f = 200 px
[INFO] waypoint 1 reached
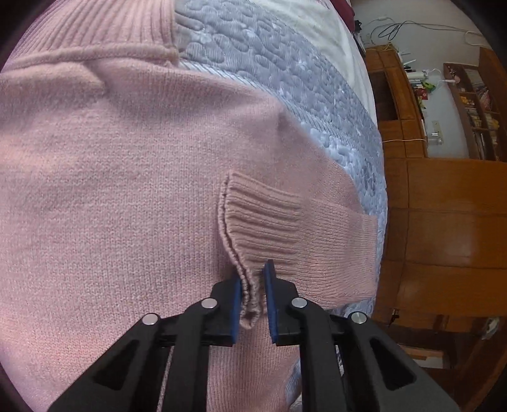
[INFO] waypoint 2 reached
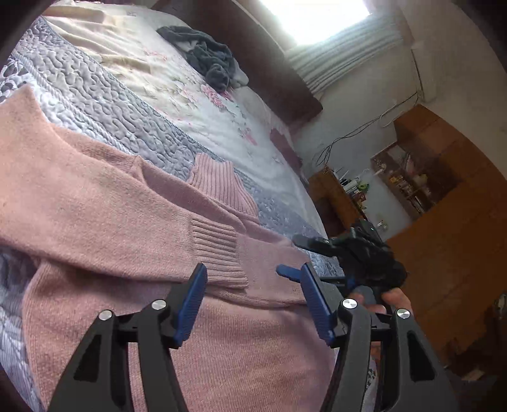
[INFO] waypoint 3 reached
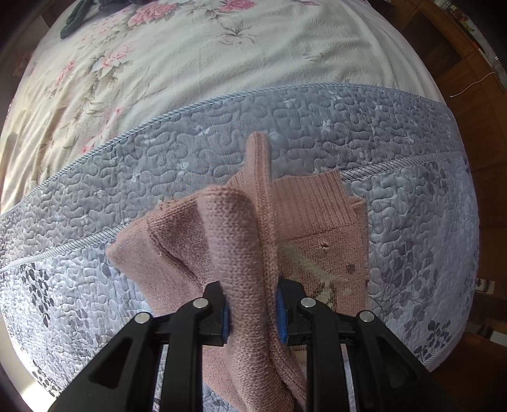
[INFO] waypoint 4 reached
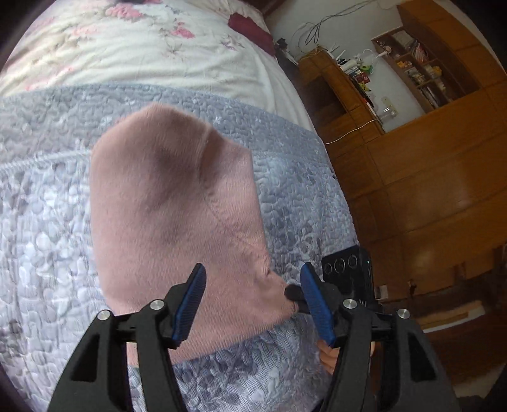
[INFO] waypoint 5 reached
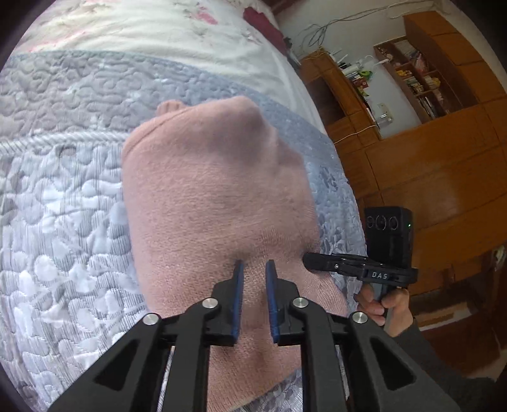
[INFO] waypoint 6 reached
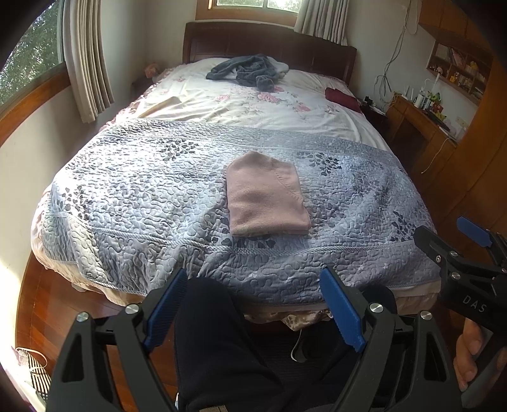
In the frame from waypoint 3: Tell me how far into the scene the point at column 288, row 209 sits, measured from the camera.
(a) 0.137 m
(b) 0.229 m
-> (b) 0.229 m
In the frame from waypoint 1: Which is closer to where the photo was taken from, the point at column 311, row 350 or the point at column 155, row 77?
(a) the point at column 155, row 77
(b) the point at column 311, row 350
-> (b) the point at column 311, row 350
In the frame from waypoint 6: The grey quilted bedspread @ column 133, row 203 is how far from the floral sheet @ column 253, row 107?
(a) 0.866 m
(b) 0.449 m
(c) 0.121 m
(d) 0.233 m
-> (a) 0.866 m
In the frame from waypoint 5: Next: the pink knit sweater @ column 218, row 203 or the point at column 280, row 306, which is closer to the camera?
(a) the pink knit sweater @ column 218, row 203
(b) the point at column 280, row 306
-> (b) the point at column 280, row 306
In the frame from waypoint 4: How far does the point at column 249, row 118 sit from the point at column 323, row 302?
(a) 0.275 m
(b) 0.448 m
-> (b) 0.448 m
